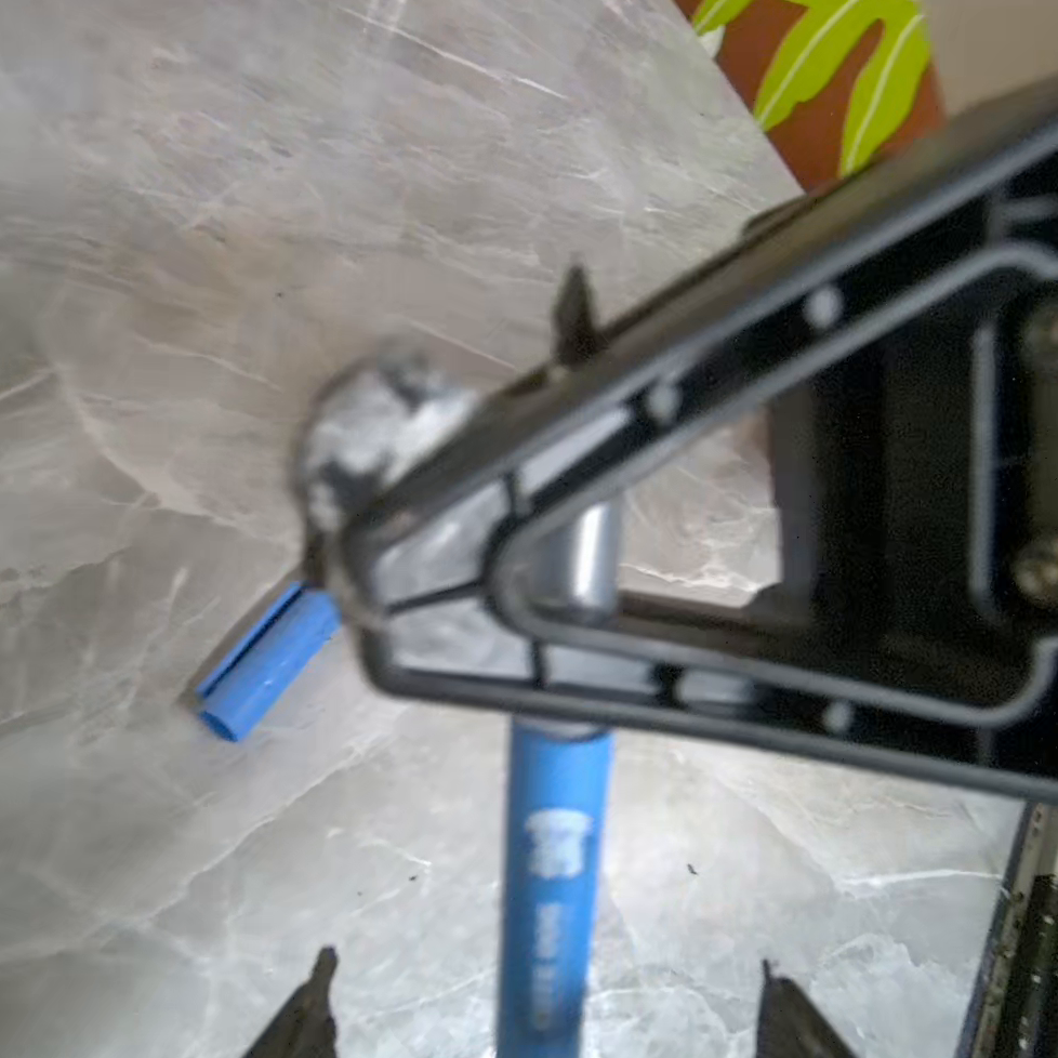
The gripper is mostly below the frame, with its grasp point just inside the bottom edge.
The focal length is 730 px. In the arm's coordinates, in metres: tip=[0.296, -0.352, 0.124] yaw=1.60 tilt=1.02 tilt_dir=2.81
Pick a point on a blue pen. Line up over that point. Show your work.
Blue pen: pixel (545, 926)
Where the gripper would land: (539, 1035)
Error right in the image ≈ -0.010 m
Error up in the image ≈ 0.011 m
Image right, in the arm's axes = (cos(yaw), sin(yaw)) = (cos(1.60), sin(1.60)) = (-0.029, 1.000)
Image up, in the arm's axes = (-sin(yaw), cos(yaw)) = (-1.000, -0.029)
Move = error right * image right + error up * image up = -0.010 * (-0.029, 1.000) + 0.011 * (-1.000, -0.029) = (-0.011, -0.010) m
New position = tip + move = (0.296, -0.352) + (-0.011, -0.010) = (0.285, -0.362) m
Distance to move = sqrt((-0.011)^2 + (-0.010)^2) = 0.015 m
Already lined up (within 0.02 m)? 0.015 < 0.02, so yes
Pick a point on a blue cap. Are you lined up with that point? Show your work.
Blue cap: pixel (264, 669)
Where the gripper would land: (539, 1035)
Error right in the image ≈ -0.026 m
Error up in the image ≈ 0.078 m
Image right, in the arm's axes = (cos(yaw), sin(yaw)) = (cos(1.60), sin(1.60)) = (-0.029, 1.000)
Image up, in the arm's axes = (-sin(yaw), cos(yaw)) = (-1.000, -0.029)
Move = error right * image right + error up * image up = -0.026 * (-0.029, 1.000) + 0.078 * (-1.000, -0.029) = (-0.077, -0.028) m
New position = tip + move = (0.296, -0.352) + (-0.077, -0.028) = (0.219, -0.380) m
Distance to move = sqrt((-0.077)^2 + (-0.028)^2) = 0.082 m
Lined up (within 0.02 m)? 0.082 >= 0.02, so no
